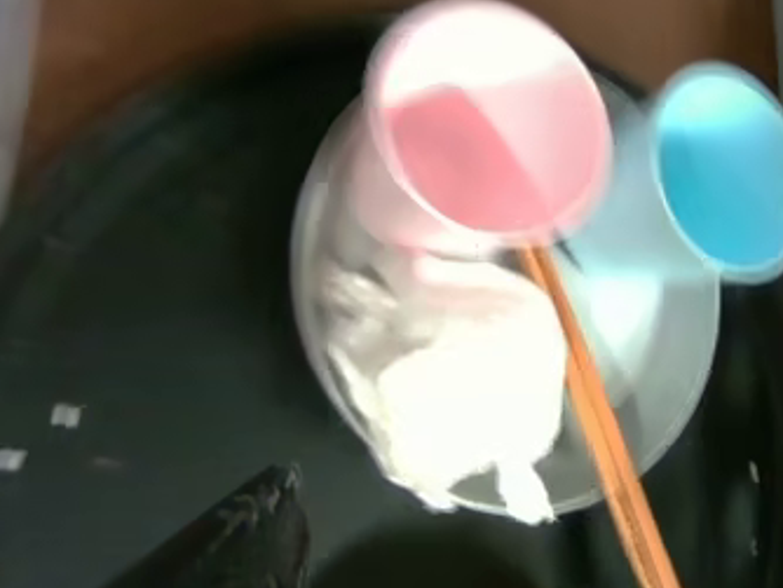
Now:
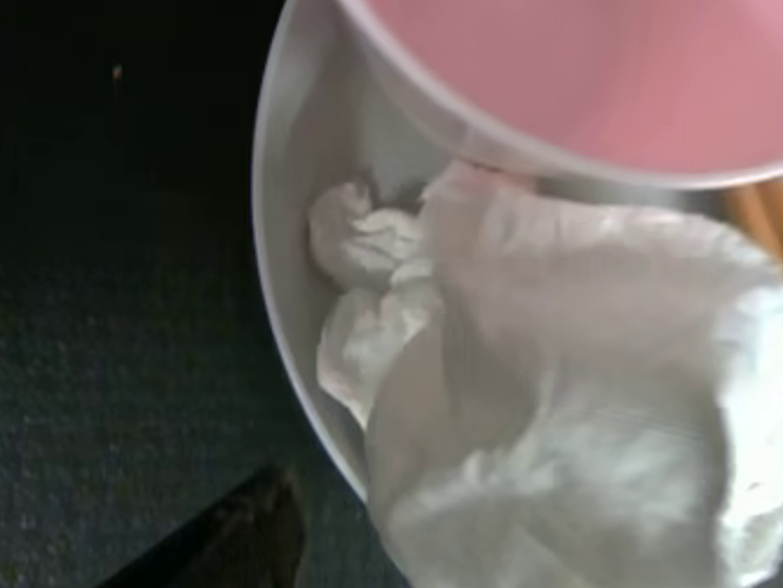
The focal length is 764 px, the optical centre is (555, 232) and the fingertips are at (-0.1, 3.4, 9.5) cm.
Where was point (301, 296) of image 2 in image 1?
[315, 316]
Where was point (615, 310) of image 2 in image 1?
[469, 310]
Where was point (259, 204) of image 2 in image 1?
[299, 269]
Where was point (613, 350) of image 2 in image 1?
[475, 321]
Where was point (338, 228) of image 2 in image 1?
[331, 285]
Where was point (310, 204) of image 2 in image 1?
[317, 272]
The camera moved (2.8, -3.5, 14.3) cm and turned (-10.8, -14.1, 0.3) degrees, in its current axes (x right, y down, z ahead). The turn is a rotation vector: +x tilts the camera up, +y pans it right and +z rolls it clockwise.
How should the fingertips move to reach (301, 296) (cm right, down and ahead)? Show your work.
Match in image 1: (315, 316)
Lens distortion: small
Without the rotation = (315, 316) rotated by (10.8, 14.1, -0.3) degrees = (511, 171)
Disparity in x = 511 - 301 = 210 px
Pixels from centre = 511 - 555 = -44 px
Depth = (focal length × move right - pixels from centre × move ahead) / disparity = (764 × 2.8 - (-44) × 14.3) / 210 = (2139.2 - (-629.2)) / 210 = 2768.4 / 210 = 13.2 cm
Right of the camera = (x - centre x) × depth / focal length = (301 - 555) × 13.2 / 764 = -4.4 cm
Down from the camera = (y - centre y) × depth / focal length = (296 - 232) × 13.2 / 764 = 1.1 cm
Offset = (right, down, depth) - fingertips = (-4.4, 1.1, 13.2) - (-0.1, 3.4, 9.5) = (-4.3, -2.3, 3.7) cm
Between the fingers? no
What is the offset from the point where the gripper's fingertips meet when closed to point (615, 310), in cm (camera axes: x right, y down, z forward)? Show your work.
Match in image 1: (469, 310)
Lens distortion: small
Without the rotation = (469, 310) rotated by (10.8, 14.1, -0.3) degrees = (659, 165)
Disparity in y = 165 - 310 = -145 px
Pixels from centre = 165 - 232 = -67 px
Depth = (focal length × move down - pixels from centre × move ahead) / disparity = (764 × (-3.5) - (-67) × 14.3) / (-145) = (-2674 - (-958.1)) / (-145) = -1715.9 / (-145) = 11.8 cm
Right of the camera = (x - centre x) × depth / focal length = (615 - 555) × 11.8 / 764 = 0.9 cm
Down from the camera = (y - centre y) × depth / focal length = (310 - 232) × 11.8 / 764 = 1.2 cm
Offset = (right, down, depth) - fingertips = (0.9, 1.2, 11.8) - (-0.1, 3.4, 9.5) = (1.0, -2.2, 2.3) cm
Between the fingers? no
